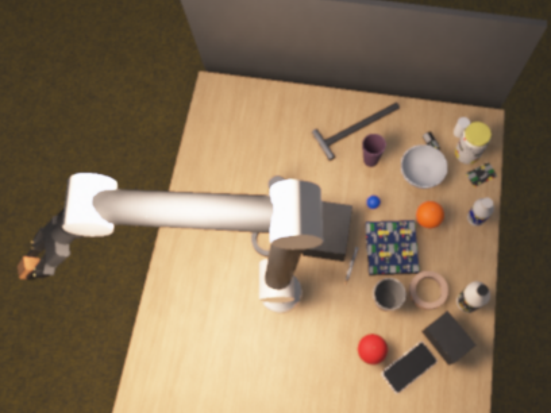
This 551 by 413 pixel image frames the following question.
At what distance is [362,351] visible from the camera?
1.476m

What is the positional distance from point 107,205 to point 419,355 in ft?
3.015

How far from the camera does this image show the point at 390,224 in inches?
64.00

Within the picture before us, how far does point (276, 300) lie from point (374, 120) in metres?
0.671

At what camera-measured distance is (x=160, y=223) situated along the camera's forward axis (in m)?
1.062

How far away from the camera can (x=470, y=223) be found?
1634 millimetres

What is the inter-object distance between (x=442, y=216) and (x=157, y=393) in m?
0.928

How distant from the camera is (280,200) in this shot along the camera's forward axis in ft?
3.130

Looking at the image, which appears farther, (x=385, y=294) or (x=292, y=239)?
(x=385, y=294)

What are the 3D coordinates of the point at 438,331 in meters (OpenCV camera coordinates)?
(0.434, 0.332, 1.461)

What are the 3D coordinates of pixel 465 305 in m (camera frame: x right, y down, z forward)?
(0.520, 0.272, 1.496)

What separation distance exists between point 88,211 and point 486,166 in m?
1.170

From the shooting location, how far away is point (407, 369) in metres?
1.504

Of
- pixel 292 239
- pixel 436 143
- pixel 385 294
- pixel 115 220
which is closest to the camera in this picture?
pixel 292 239

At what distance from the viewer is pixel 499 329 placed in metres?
2.215

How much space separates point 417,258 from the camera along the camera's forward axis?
1.584 metres
